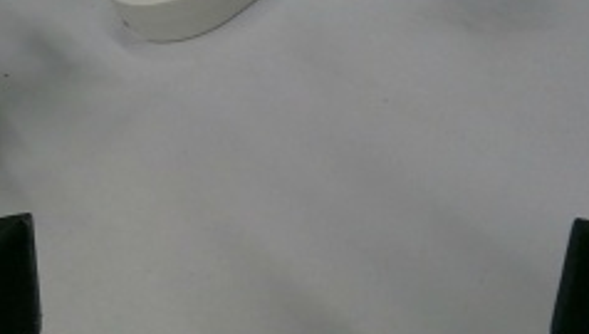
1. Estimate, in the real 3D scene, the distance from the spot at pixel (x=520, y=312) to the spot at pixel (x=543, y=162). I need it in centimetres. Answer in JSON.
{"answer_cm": 6.9}
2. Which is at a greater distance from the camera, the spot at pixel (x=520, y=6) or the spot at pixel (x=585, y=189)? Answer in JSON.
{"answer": "spot at pixel (x=520, y=6)"}
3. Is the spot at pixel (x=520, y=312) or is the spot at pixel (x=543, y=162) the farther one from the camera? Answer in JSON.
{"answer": "spot at pixel (x=543, y=162)"}
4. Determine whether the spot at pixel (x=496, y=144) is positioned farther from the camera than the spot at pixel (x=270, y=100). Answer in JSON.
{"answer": false}
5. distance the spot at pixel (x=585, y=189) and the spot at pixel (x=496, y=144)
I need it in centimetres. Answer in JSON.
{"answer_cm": 3.9}
